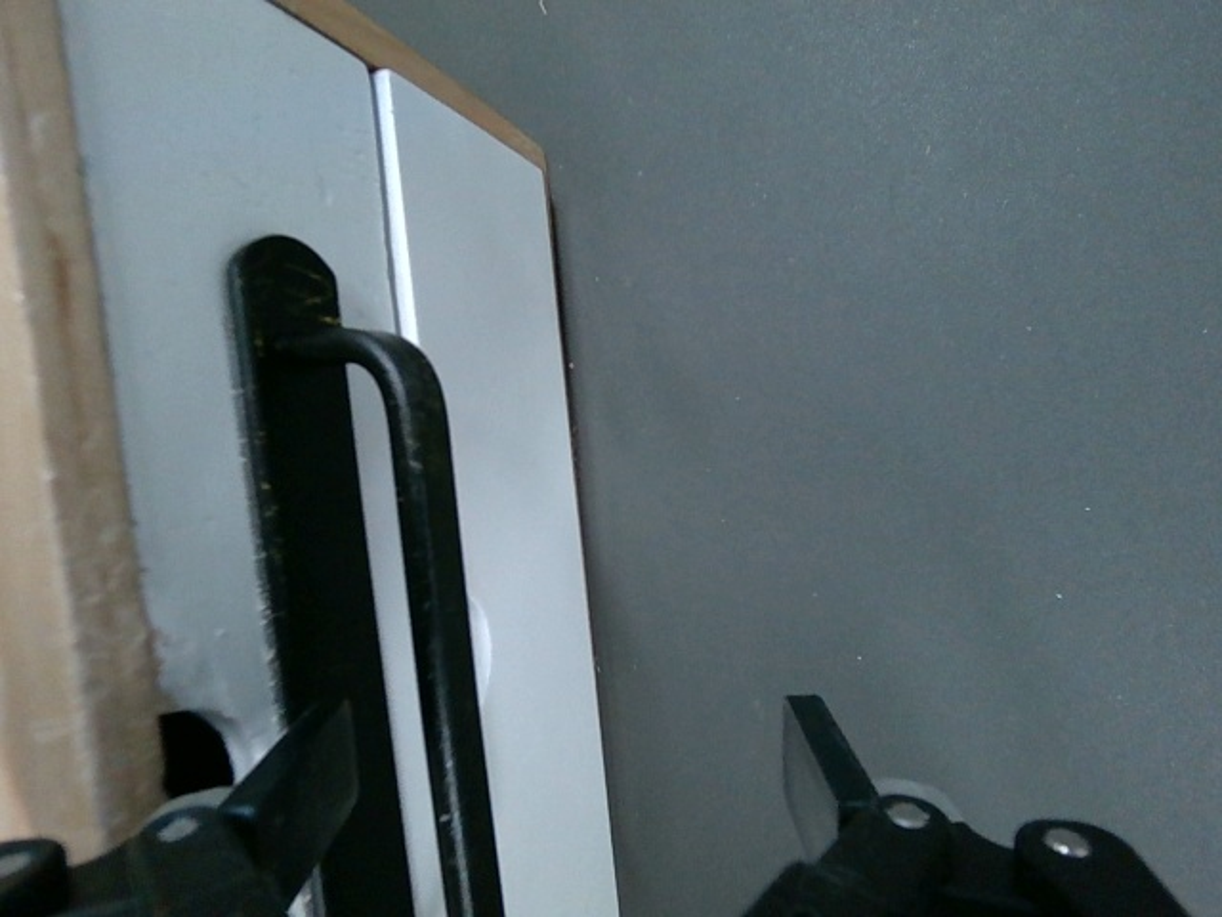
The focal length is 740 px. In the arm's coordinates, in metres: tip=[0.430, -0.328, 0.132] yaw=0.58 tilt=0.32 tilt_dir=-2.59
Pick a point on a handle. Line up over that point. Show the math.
Handle: pixel (287, 297)
Spot straight below the gripper: (703, 592)
Error right in the image ≈ -0.056 m
Error up in the image ≈ 0.100 m
Image right, in the arm's axes = (cos(yaw), sin(yaw)) = (cos(0.58), sin(0.58)) = (0.836, 0.548)
Image up, in the arm's axes = (-sin(yaw), cos(yaw)) = (-0.548, 0.836)
Move = error right * image right + error up * image up = -0.056 * (0.836, 0.548) + 0.100 * (-0.548, 0.836) = (-0.102, 0.053) m
Goal = tip + move = (0.430, -0.328) + (-0.102, 0.053) = (0.328, -0.275) m
Length of the move = sqrt((-0.102)^2 + 0.053^2) = 0.115 m
Lined up before moving (within 0.02 m)? 0.115 >= 0.02, so no
